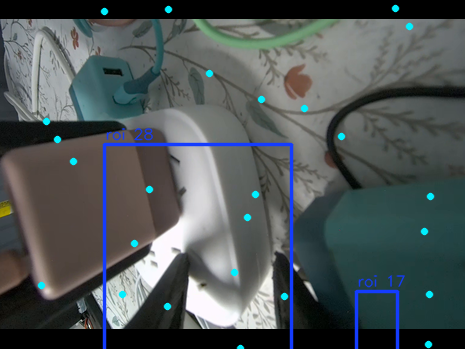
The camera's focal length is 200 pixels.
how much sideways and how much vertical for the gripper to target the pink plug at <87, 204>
You'd go 1.7 inches left and 1.8 inches up.

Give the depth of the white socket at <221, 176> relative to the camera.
Estimated at 3.0 inches.

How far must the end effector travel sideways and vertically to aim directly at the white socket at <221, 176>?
Approximately 0.1 inches left and 1.7 inches up.

